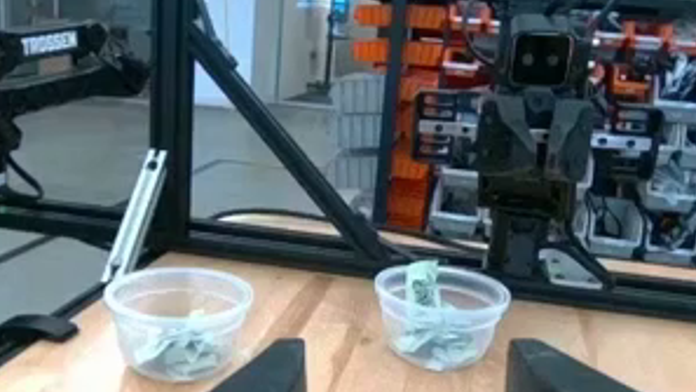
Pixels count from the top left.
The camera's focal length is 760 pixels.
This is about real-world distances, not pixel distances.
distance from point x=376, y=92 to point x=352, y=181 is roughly 0.35 metres
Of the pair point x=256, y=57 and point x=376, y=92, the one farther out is point x=256, y=57.
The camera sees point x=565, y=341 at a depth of 0.64 metres.
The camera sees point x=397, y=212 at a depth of 2.77 metres.
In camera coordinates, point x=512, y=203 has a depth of 0.73 metres.
